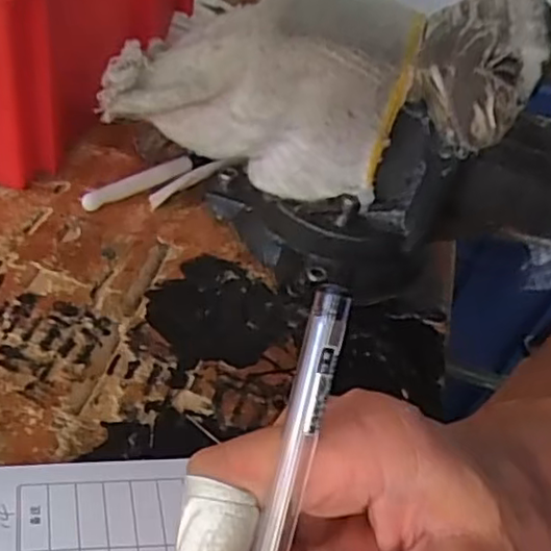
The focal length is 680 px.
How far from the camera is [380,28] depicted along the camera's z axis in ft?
1.11

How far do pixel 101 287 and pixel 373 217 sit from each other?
0.14m

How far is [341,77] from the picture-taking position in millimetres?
320

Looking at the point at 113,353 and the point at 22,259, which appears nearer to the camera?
the point at 113,353

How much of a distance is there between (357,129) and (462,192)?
64 mm

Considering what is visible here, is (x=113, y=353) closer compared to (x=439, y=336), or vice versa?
(x=113, y=353)

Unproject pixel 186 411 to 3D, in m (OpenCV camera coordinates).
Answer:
(-0.038, 0.058, 0.282)

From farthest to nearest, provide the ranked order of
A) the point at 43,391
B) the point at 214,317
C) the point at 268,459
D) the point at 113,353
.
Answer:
the point at 214,317 > the point at 113,353 > the point at 43,391 > the point at 268,459

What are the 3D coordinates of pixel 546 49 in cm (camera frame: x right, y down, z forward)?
(10.1, -8.5, 30.1)

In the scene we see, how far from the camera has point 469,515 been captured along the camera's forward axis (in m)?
0.19

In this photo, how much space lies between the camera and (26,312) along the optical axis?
1.000 ft

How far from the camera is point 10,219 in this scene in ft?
1.17

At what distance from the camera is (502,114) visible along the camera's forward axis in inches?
11.73

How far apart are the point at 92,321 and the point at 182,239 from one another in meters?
0.08

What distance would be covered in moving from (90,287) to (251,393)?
98mm

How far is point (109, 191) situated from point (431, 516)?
0.26 m

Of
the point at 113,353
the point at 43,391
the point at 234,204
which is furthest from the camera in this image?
the point at 234,204

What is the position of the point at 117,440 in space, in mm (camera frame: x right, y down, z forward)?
(-64, 66, 263)

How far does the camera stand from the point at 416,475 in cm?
18.2

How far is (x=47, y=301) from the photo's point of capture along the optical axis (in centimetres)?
31.3

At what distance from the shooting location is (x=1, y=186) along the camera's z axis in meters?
0.37

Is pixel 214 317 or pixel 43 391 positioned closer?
pixel 43 391
